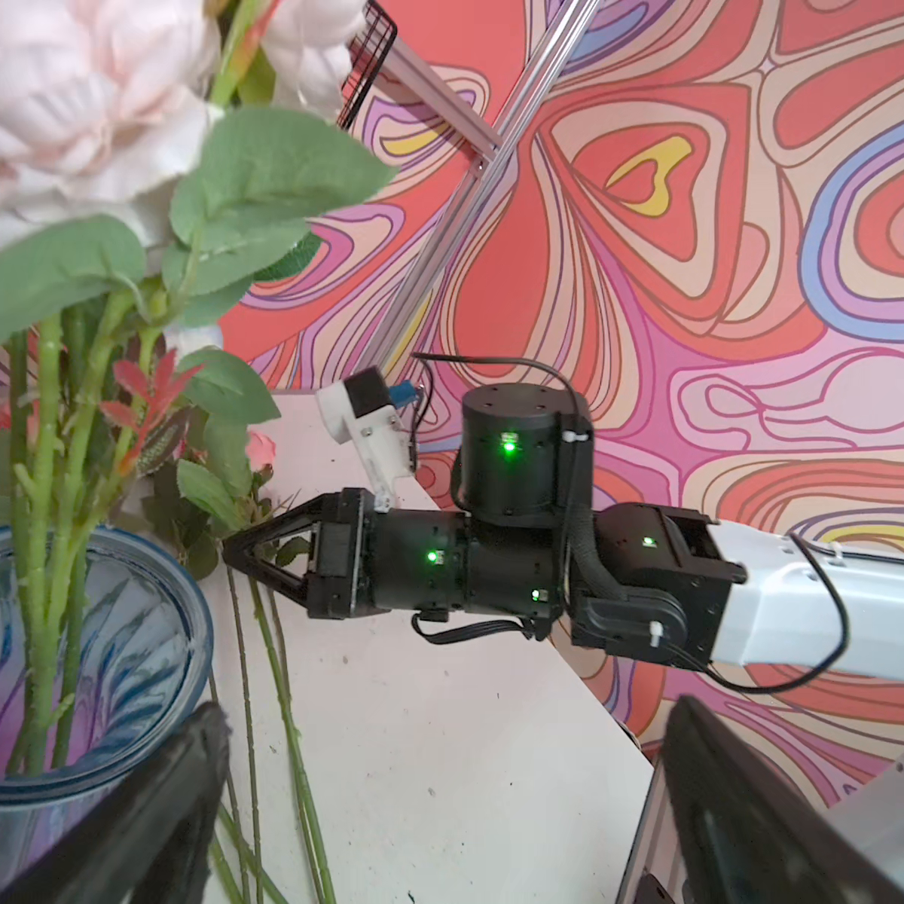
Input: Suppose the image is cut in two down the middle and only the right piece is saved. Is the white flower at pixel column 299, row 32 in the saved piece?
Output: No.
Input: Sweeping upward from the bottom border of the picture, would the white flower at pixel column 299, row 32 be reached before the green stem at pixel column 249, row 783?
Output: No.
Input: If two balls were rolled at equal speed straight from the camera, one to the white flower at pixel column 299, row 32 and one to the green stem at pixel column 249, row 783, which object would be hit later, the white flower at pixel column 299, row 32 or the green stem at pixel column 249, row 783?
Output: The green stem.
